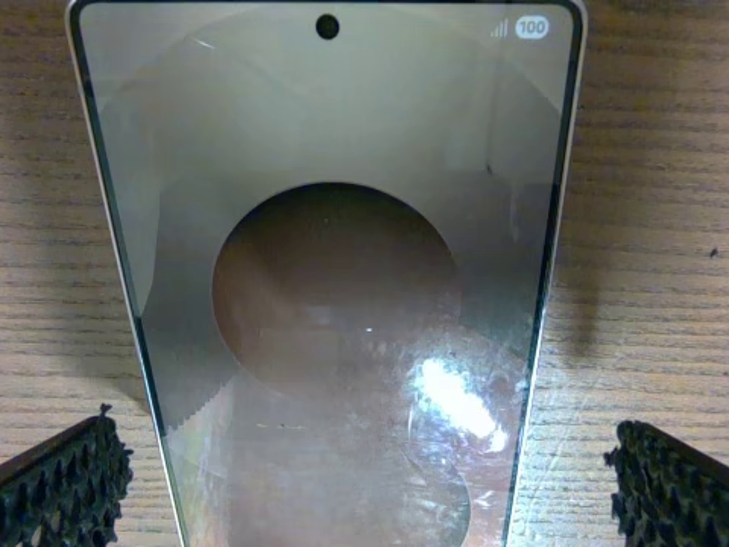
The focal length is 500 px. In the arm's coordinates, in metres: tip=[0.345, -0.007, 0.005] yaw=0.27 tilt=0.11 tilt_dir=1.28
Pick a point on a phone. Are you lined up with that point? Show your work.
Phone: pixel (333, 137)
Where the gripper would land: (374, 414)
Gap right in the picture ≈ -0.007 m
Gap up in the picture ≈ 0.058 m
Picture right, in the arm's axes = (cos(yaw), sin(yaw)) = (cos(0.27), sin(0.27)) = (0.964, 0.267)
Picture up, in the arm's axes = (-sin(yaw), cos(yaw)) = (-0.267, 0.964)
Move = gap right × picture right + gap up × picture up = -0.007 × (0.964, 0.267) + 0.058 × (-0.267, 0.964) = (-0.022, 0.054) m
Goal = tip + move = (0.345, -0.007) + (-0.022, 0.054) = (0.323, 0.047) m
Length of the move = √((-0.022)² + 0.054²) = 0.058 m
Lined up (within 0.02 m)? 0.058 ≥ 0.02, so no
